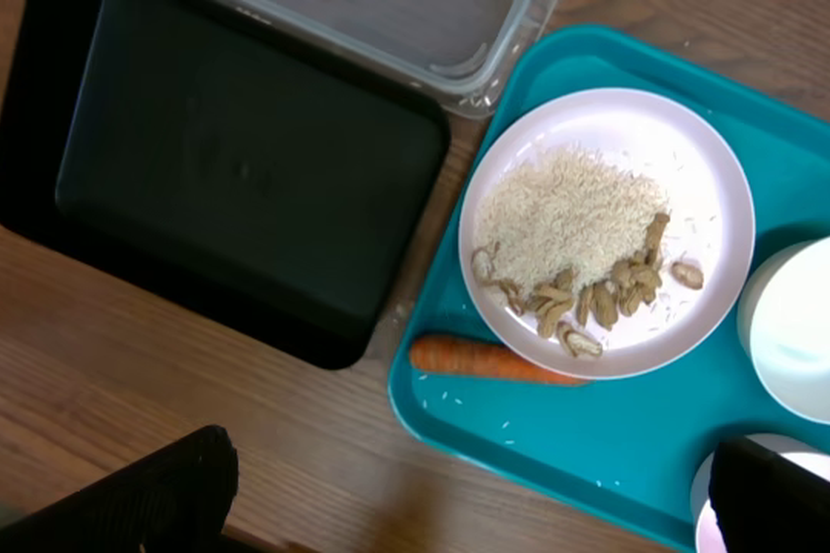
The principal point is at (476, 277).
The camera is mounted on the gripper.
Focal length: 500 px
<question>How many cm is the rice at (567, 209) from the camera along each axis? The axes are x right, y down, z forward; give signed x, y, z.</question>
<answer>[6.0, -4.5, 32.8]</answer>
